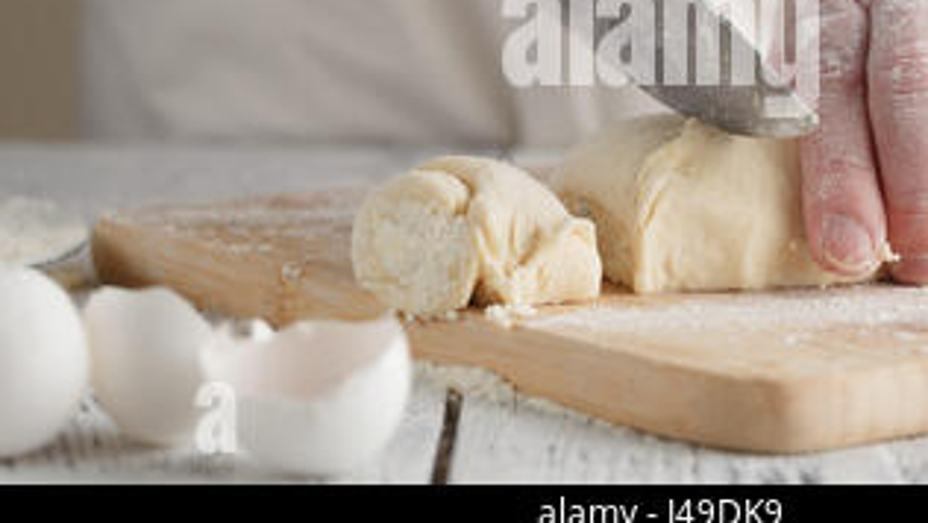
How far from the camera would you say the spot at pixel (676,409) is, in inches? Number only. 28.4
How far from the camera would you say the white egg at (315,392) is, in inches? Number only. 27.7
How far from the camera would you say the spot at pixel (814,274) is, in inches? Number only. 33.2
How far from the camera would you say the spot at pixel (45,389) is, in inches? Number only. 27.4
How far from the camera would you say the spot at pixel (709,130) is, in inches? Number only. 34.0
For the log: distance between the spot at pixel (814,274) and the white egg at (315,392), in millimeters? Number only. 200
